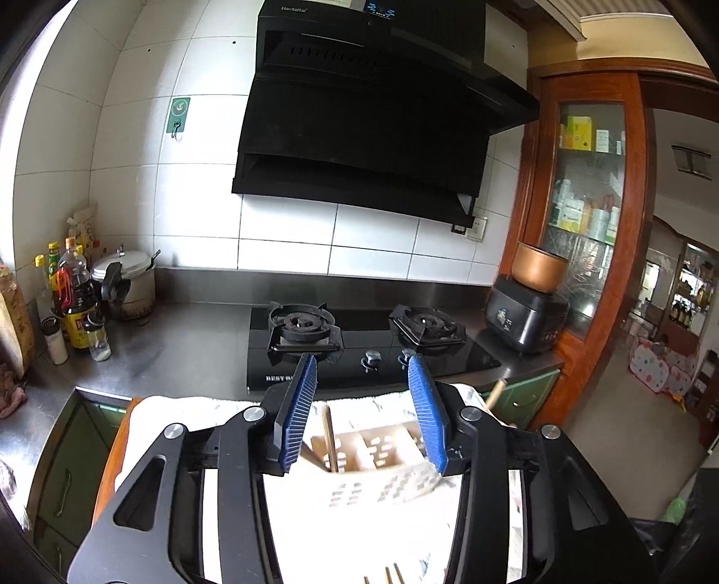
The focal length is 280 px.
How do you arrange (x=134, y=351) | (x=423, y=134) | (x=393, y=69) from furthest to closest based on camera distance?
(x=423, y=134), (x=393, y=69), (x=134, y=351)

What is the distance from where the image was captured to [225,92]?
665mm

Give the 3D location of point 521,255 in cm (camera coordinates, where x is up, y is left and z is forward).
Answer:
(13.3, -59.3, 90.6)

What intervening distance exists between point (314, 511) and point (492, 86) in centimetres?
105.9

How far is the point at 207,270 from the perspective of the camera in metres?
0.847

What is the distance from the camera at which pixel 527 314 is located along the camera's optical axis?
33.57 inches

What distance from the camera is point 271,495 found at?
0.302 meters

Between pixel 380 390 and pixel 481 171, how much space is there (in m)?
0.895

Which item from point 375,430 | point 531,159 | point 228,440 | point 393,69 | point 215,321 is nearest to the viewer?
point 228,440

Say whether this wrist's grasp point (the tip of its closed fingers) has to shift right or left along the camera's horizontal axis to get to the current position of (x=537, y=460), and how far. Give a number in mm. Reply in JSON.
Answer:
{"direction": "right", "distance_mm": 49}

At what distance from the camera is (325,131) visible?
0.744m

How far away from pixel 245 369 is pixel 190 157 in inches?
27.77

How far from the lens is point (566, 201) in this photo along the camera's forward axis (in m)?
0.954

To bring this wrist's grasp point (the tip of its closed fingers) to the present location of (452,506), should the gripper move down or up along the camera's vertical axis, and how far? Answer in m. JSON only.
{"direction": "down", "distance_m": 0.302}

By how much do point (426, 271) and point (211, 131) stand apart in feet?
3.268

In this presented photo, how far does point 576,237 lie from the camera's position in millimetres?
924

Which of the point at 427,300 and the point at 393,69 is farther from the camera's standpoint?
the point at 427,300

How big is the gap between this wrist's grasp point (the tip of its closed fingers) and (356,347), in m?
0.685

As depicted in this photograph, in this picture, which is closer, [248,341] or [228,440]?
[228,440]

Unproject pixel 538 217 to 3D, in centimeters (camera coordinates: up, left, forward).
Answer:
(34.7, -82.7, 108.6)

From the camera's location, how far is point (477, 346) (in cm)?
91.2

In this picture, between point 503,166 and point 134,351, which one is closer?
point 134,351

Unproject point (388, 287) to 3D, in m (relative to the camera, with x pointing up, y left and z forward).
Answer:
(0.014, -0.100, 1.095)

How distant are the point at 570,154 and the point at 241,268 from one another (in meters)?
1.489

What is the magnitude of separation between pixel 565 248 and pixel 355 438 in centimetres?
119.6

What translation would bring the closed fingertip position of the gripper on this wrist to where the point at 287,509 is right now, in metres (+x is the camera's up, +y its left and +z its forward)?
(-0.269, 0.104, 0.155)

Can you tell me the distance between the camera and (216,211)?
81.4 cm
